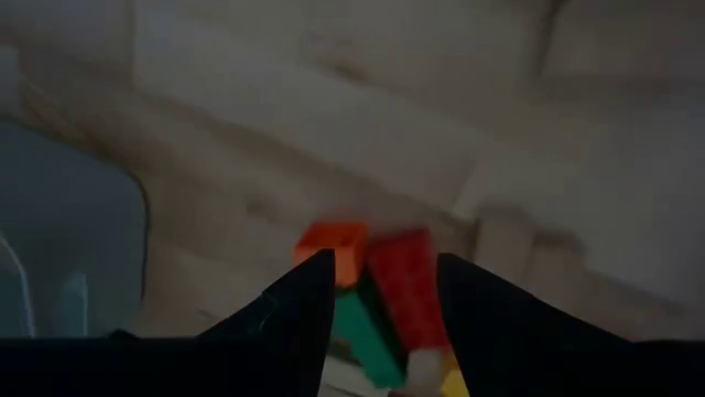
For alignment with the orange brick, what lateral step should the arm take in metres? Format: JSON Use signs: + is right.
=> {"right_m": -0.020}
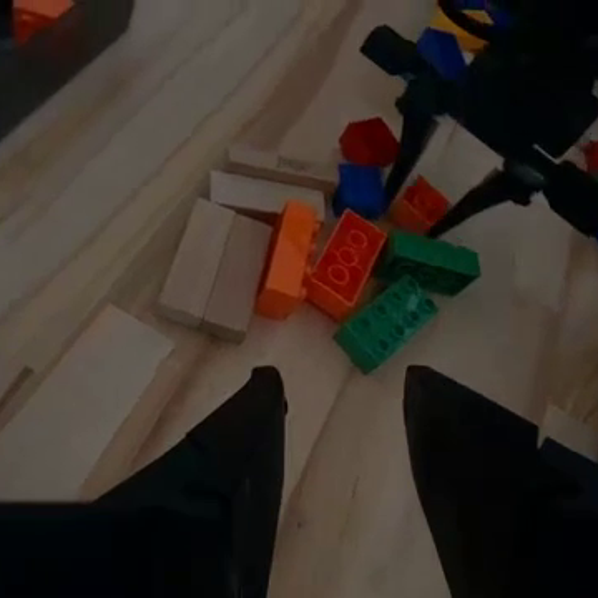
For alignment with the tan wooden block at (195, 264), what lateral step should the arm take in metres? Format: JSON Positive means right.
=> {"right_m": -0.071}
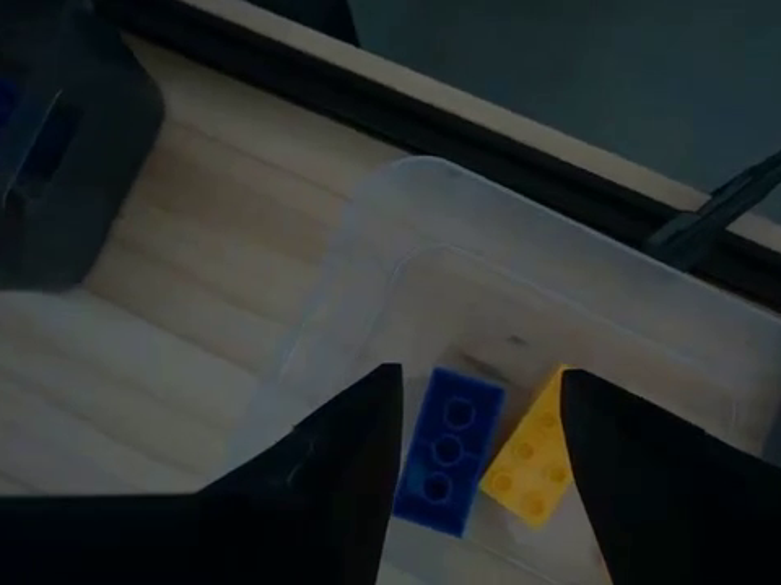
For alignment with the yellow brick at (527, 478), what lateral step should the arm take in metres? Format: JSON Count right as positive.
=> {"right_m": 0.027}
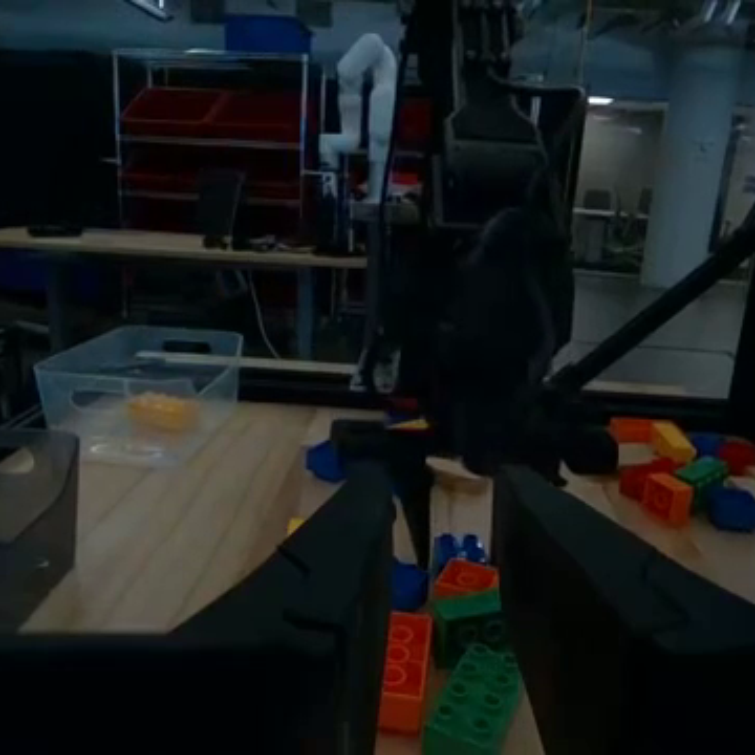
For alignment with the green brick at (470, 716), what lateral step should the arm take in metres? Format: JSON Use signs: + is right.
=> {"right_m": 0.027}
